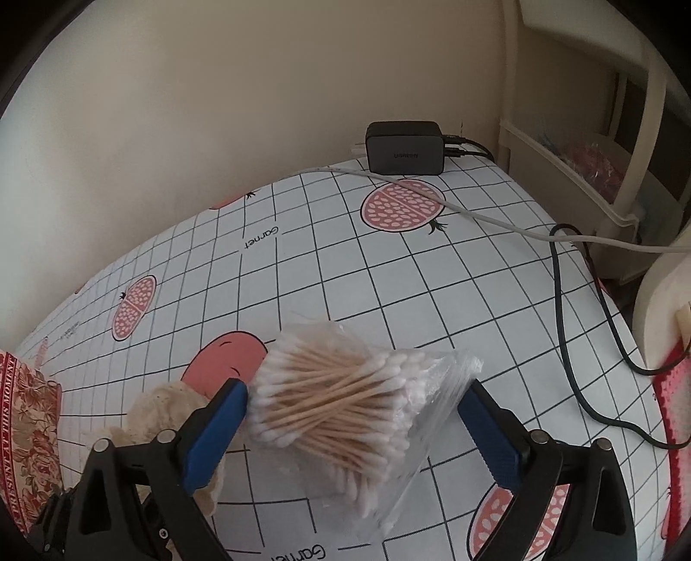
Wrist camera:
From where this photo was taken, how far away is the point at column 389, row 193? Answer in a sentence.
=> Along the camera's viewing axis, the point at column 389, row 193 is 0.203 m out.
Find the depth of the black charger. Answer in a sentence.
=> The black charger appears at a camera distance of 0.192 m.
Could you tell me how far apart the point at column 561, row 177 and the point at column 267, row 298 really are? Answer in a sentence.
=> The point at column 561, row 177 and the point at column 267, row 298 sit about 0.314 m from each other.
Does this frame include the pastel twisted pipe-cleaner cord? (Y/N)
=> N
